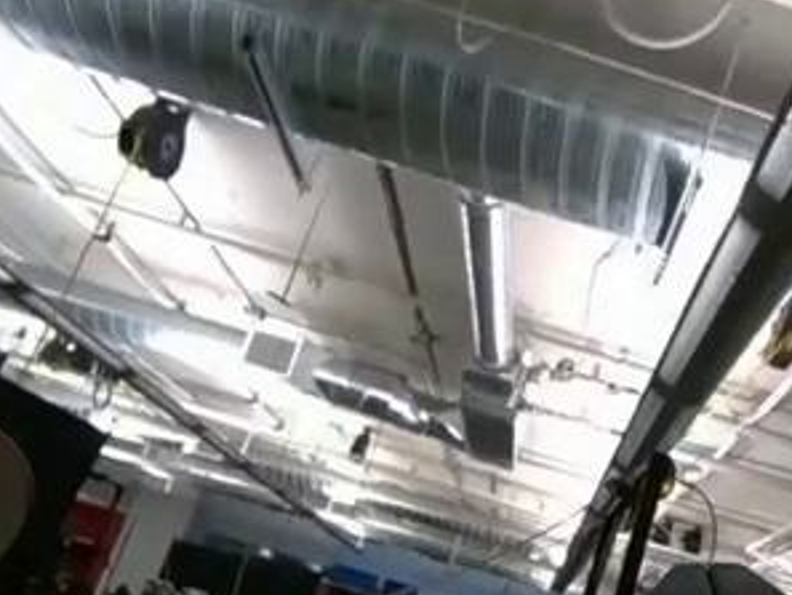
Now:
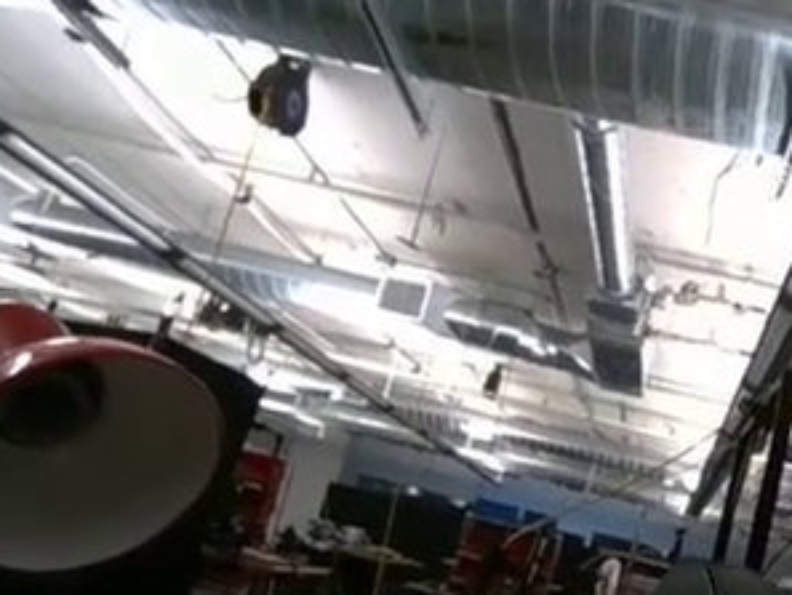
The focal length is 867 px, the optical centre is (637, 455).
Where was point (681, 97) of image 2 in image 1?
[566, 182]
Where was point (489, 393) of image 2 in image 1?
[355, 456]
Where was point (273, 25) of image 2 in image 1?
[152, 67]
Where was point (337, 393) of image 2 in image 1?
[190, 446]
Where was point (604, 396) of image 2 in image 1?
[474, 466]
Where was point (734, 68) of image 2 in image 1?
[618, 161]
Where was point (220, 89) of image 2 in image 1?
[88, 123]
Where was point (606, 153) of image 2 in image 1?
[490, 228]
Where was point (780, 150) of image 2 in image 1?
[658, 241]
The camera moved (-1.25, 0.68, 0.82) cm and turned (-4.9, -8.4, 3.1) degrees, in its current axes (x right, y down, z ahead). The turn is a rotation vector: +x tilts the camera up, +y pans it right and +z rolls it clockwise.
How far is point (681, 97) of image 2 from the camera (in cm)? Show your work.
In image 1: (566, 182)
Lens distortion: small
Without the rotation = (566, 182) rotated by (4.9, 8.4, -3.1) degrees = (676, 100)
Disparity in x = 676 - 681 = -5 px, too small to triangulate
Depth by eye ~ 237.8 cm
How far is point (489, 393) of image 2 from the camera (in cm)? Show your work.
In image 1: (355, 456)
Lens distortion: small
Without the rotation = (355, 456) rotated by (4.9, 8.4, -3.1) degrees = (488, 394)
Disparity in x = 488 - 489 = -1 px, too small to triangulate
Depth by eye ~ 567.3 cm
